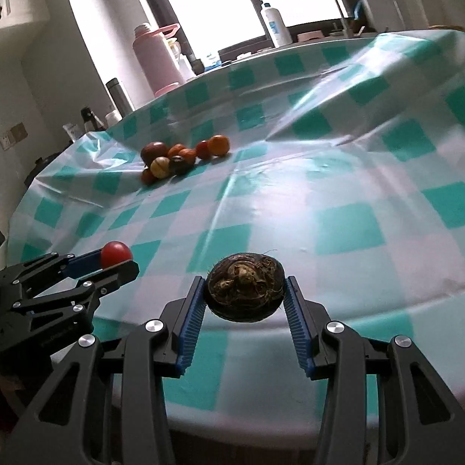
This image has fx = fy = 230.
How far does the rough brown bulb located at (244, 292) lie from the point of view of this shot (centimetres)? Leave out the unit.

10.3

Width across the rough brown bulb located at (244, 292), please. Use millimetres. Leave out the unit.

40

